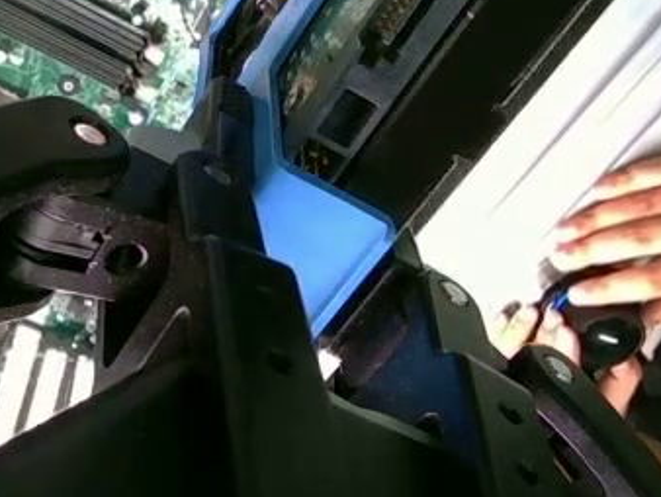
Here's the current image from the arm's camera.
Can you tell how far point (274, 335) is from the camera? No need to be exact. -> approximately 9 centimeters
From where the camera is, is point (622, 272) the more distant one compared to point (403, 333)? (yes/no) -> yes
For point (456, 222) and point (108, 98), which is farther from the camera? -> point (456, 222)
